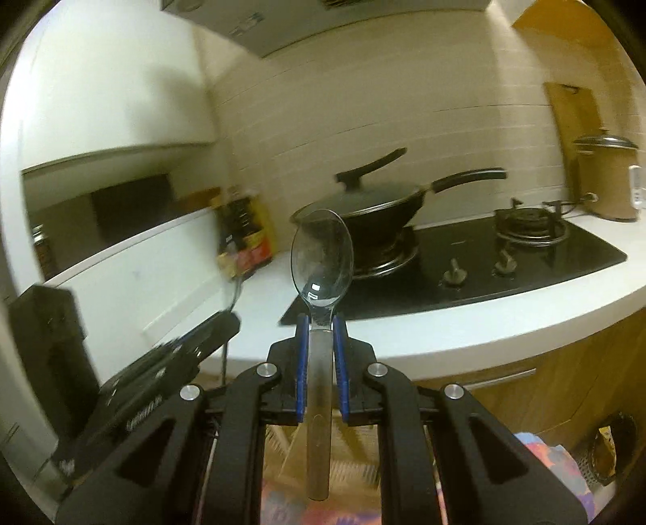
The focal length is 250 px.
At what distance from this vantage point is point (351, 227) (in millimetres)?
458

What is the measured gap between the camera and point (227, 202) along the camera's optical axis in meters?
0.81

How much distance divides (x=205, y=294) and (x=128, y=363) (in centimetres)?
32.3

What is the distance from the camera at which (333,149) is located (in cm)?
76.5

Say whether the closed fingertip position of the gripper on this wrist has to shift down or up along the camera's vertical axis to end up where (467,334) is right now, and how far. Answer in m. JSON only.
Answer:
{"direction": "down", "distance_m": 0.054}

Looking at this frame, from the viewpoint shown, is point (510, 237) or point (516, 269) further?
point (510, 237)

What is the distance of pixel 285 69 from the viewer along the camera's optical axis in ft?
2.22

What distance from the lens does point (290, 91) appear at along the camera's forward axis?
709 millimetres

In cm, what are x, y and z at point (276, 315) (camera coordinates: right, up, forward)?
(-8.9, -10.3, 47.4)

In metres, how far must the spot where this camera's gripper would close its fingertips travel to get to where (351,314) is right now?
0.28

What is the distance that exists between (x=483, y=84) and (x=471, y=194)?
0.40 metres

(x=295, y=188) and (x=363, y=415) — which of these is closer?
(x=363, y=415)

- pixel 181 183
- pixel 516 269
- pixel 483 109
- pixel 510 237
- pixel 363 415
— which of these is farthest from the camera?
pixel 181 183

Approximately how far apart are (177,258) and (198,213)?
18.1 cm

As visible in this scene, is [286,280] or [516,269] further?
[286,280]

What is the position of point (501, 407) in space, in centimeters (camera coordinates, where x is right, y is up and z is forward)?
(30.7, -24.8, 28.6)

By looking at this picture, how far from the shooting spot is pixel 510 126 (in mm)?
552

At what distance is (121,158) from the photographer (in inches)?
19.76

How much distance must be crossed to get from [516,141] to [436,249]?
544 mm

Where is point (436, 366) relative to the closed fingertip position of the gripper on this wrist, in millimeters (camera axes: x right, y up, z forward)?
(145, -95, 145)

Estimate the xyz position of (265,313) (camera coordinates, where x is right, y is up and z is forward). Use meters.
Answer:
(-0.118, -0.105, 0.497)

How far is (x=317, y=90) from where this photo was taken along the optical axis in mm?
691

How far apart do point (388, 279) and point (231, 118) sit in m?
0.82

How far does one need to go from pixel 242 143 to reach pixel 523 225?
938 millimetres

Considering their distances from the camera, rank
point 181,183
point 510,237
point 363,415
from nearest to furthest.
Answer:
point 363,415 < point 510,237 < point 181,183

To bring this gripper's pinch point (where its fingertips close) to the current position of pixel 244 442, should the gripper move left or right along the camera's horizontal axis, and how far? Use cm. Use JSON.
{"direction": "left", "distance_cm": 2.0}

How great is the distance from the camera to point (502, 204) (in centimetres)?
66.8
